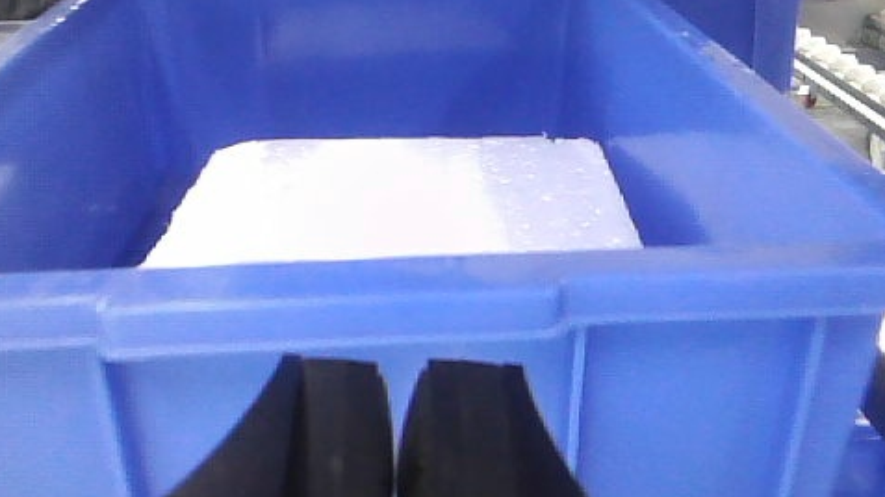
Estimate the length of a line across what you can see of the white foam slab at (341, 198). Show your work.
Real size ≈ 24.4 cm
Endpoints: (176, 205), (619, 187)
Size in pixels = sqrt((619 - 176)^2 + (205 - 187)^2) = 443 px
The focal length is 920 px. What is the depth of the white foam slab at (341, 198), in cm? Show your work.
Distance = focal length * real size / size in pixels = 920 * 24.4 / 443 = 50.7 cm
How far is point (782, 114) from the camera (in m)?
0.33
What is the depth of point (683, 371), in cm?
26.6
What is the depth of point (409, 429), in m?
0.10
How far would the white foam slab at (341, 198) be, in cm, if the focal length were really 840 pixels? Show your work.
Distance = focal length * real size / size in pixels = 840 * 24.4 / 443 = 46.3 cm
